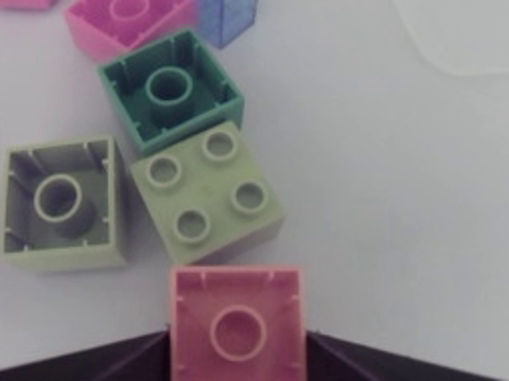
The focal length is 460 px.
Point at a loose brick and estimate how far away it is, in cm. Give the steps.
Pixel: (205, 193)
Edge pixels: (153, 218), (258, 168)
Size in pixels = sqrt((258 - 153)^2 + (218 - 168)^2) = 116 px
Real size ≈ 3.0 cm
Depth = focal length * real size / size in pixels = 460 * 3.0 / 116 = 11.9 cm
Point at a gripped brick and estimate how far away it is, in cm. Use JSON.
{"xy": [237, 329], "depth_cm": 13.3}
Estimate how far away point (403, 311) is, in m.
0.129
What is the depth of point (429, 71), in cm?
15.8
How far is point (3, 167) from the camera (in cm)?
13.5
